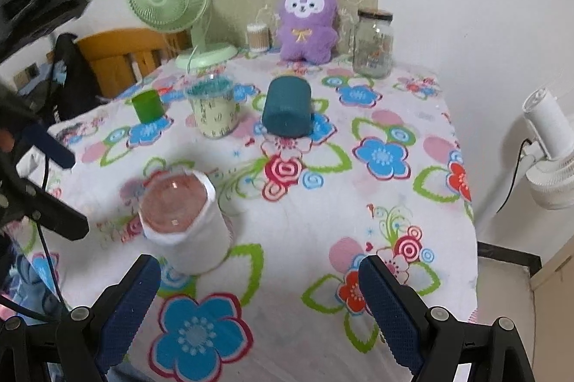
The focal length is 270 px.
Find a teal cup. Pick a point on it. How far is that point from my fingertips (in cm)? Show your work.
Where the fingertips would meet: at (261, 258), depth ≈ 12.9 cm
Teal cup: at (288, 106), depth ≈ 33.1 cm
Ahead = object depth - fingertip depth = 33.1 - 12.9 = 20.2 cm
Right of the fingertips ≈ 3.6 cm
Down from the fingertips ≈ -13.8 cm
Straight-line distance = √(ahead² + right² + down²) = √(20.2² + 3.6² + (-13.8)²) = 24.7 cm
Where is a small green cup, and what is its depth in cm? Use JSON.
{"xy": [147, 106], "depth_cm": 42.6}
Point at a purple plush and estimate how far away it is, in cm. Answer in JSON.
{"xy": [306, 18], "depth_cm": 49.7}
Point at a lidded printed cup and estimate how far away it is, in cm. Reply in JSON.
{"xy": [216, 110], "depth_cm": 34.8}
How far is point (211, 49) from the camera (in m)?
0.653
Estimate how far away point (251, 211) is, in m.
0.283
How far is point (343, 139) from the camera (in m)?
0.352
